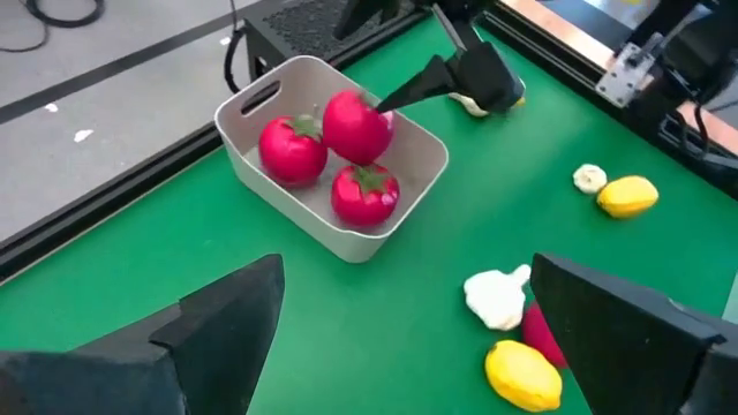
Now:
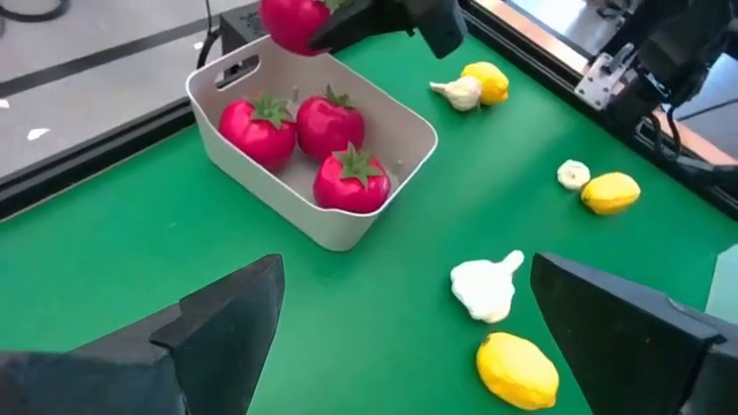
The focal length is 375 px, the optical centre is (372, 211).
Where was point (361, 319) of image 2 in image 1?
[378, 327]
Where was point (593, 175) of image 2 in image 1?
[610, 179]
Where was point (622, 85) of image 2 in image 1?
[649, 78]
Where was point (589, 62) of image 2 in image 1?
[614, 54]
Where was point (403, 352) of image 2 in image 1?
[416, 357]
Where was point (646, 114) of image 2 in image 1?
[670, 112]
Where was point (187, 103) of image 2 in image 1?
[216, 126]
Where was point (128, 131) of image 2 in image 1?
[166, 157]
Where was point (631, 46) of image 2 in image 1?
[659, 36]
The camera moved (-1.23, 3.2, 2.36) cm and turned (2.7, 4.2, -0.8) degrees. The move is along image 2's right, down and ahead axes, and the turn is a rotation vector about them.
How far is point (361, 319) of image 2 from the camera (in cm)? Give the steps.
Match in image 1: (378, 327)
Lens distortion: small
Corrected for the turn = (378, 327) rotated by (-2.7, -4.2, 0.8) degrees = (349, 347)
Shift in y = 347 − 319 = 28 px
Pixels from centre = 347 − 211 = 136 px
Depth = (focal length × move down − pixels from centre × move ahead) / shift = (375 × 3.2 − 136 × 2.36) / 28 = (1200 − 320.96) / 28 = 879.04 / 28 = 31.4 cm
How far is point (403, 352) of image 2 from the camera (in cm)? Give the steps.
Match in image 1: (416, 357)
Lens distortion: small
Corrected for the turn = (416, 357) rotated by (-2.7, -4.2, 0.8) degrees = (387, 377)
Shift in y = 377 − 352 = 25 px
Pixels from centre = 377 − 211 = 166 px
Depth = (focal length × move down − pixels from centre × move ahead) / shift = (375 × 3.2 − 166 × 2.36) / 25 = (1200 − 391.76) / 25 = 808.24 / 25 = 32.3 cm
